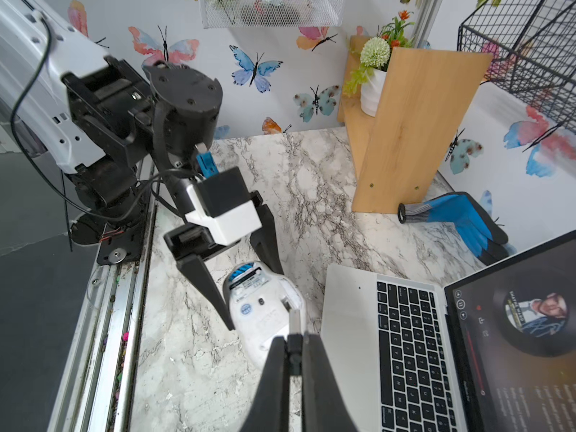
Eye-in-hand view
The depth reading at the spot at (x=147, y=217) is 52 cm.
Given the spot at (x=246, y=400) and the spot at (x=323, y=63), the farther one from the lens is the spot at (x=323, y=63).
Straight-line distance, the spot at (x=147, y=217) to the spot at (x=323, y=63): 60 cm.
